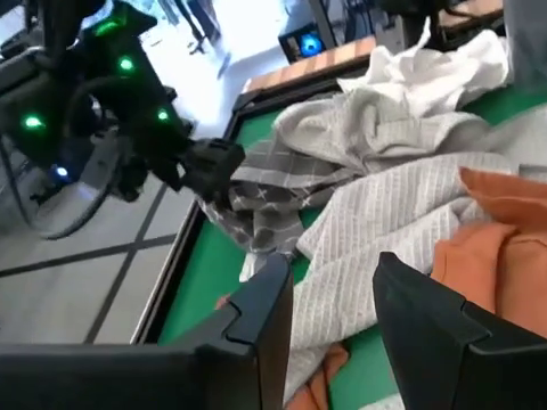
camera-to-point at [480, 25] distance (cm): 57.8
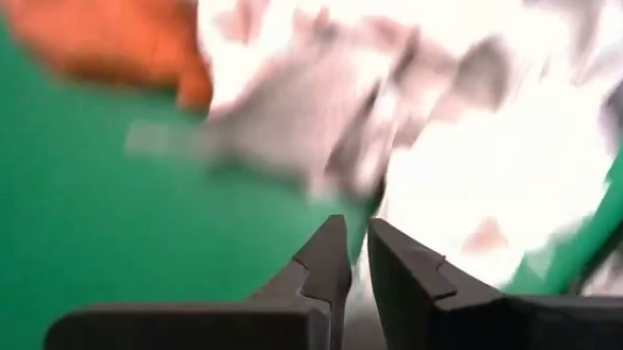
camera-to-point at [178, 31] distance (cm): 26.9
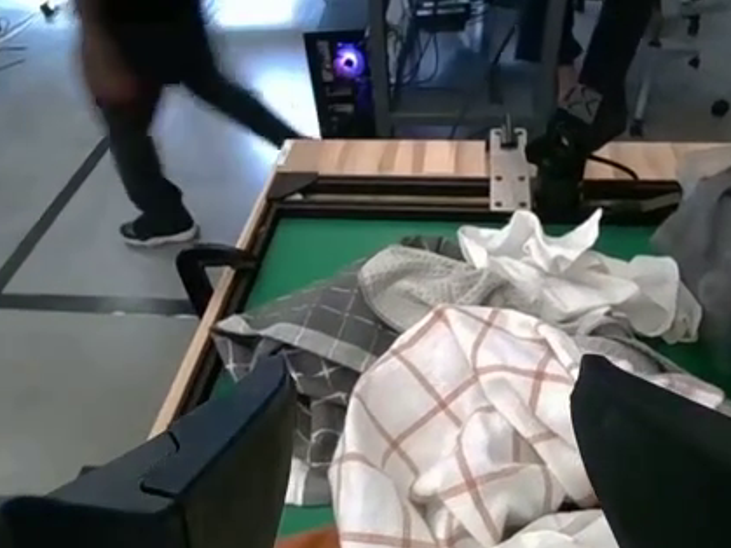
camera-to-point at [712, 393] distance (cm): 41.7
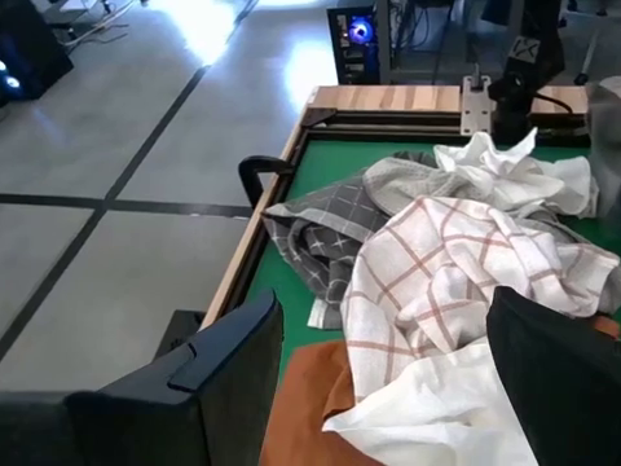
camera-to-point at [465, 390] distance (cm): 37.1
